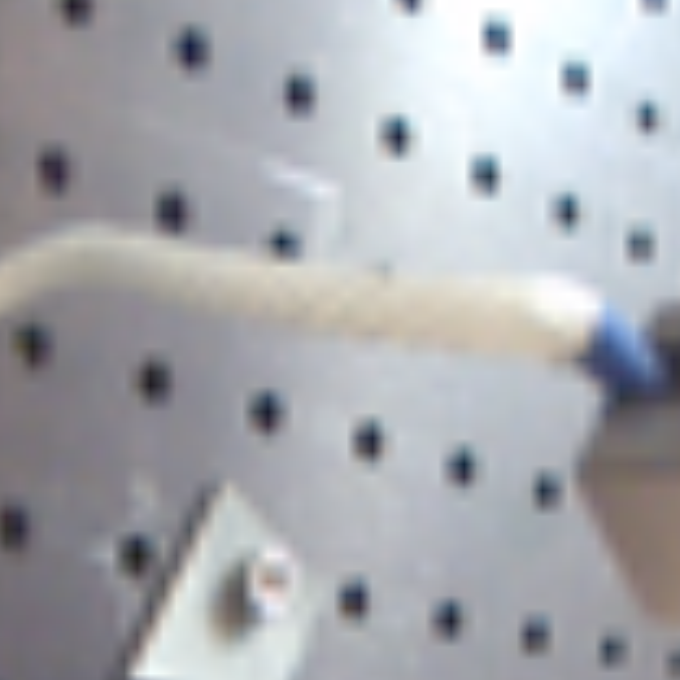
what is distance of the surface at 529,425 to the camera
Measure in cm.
about 30.2cm
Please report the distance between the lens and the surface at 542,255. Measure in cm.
about 30.7cm
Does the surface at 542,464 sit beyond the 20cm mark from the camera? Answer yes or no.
yes
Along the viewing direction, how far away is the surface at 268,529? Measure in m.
about 0.262m
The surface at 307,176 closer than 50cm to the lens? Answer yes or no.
yes
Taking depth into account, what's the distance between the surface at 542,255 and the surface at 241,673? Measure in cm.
about 10.4cm
